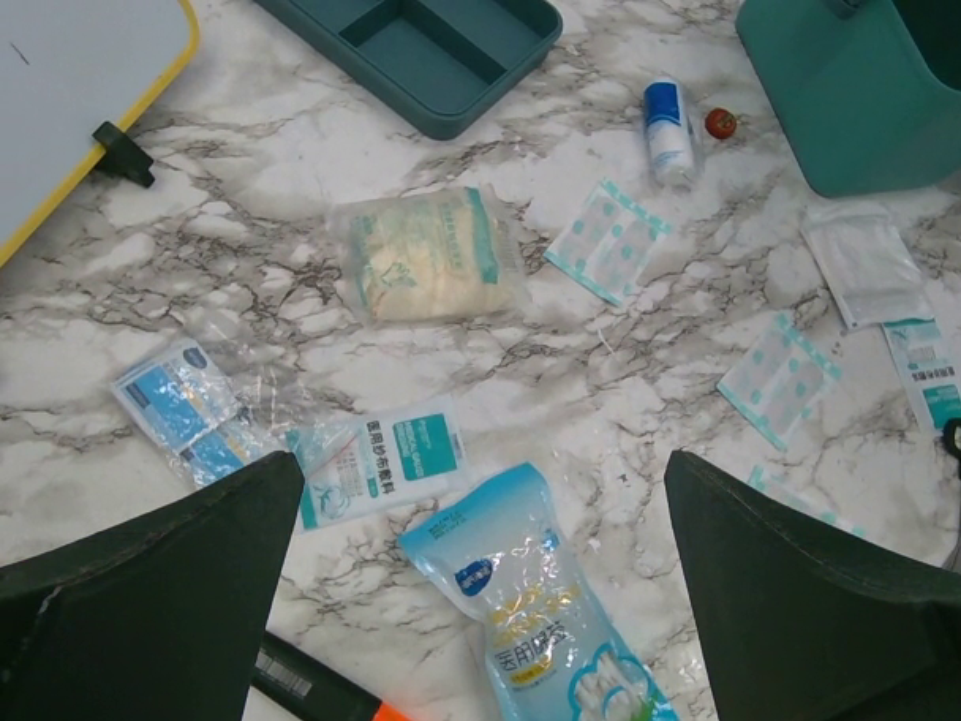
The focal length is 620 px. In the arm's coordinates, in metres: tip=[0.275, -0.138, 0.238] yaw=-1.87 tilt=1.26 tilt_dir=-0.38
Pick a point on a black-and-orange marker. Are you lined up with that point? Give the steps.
Black-and-orange marker: pixel (324, 699)
Going straight down, the gripper lands at: (413, 557)
Gap right in the image ≈ -0.040 m
Gap up in the image ≈ -0.069 m
Image right, in the arm's axes = (cos(yaw), sin(yaw)) = (cos(-1.87), sin(-1.87)) = (-0.295, -0.956)
Image up, in the arm's axes = (-sin(yaw), cos(yaw)) = (0.956, -0.295)
Move = gap right * image right + gap up * image up = -0.040 * (-0.295, -0.956) + (-0.069) * (0.956, -0.295) = (-0.054, 0.059) m
New position = tip + move = (0.275, -0.138) + (-0.054, 0.059) = (0.221, -0.079) m
Length of the move = sqrt((-0.054)^2 + 0.059^2) = 0.080 m
Lined up (within 0.02 m)? 0.080 >= 0.02, so no
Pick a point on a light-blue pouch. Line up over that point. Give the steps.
Light-blue pouch: pixel (574, 691)
Going straight down, the gripper lands at: (413, 557)
Gap right in the image ≈ 0.088 m
Gap up in the image ≈ -0.068 m
Image right, in the arm's axes = (cos(yaw), sin(yaw)) = (cos(-1.87), sin(-1.87)) = (-0.295, -0.956)
Image up, in the arm's axes = (-sin(yaw), cos(yaw)) = (0.956, -0.295)
Move = gap right * image right + gap up * image up = 0.088 * (-0.295, -0.956) + (-0.068) * (0.956, -0.295) = (-0.091, -0.064) m
New position = tip + move = (0.275, -0.138) + (-0.091, -0.064) = (0.184, -0.202) m
Length of the move = sqrt((-0.091)^2 + (-0.064)^2) = 0.111 m
Lined up before moving (within 0.02 m)? 0.111 >= 0.02, so no
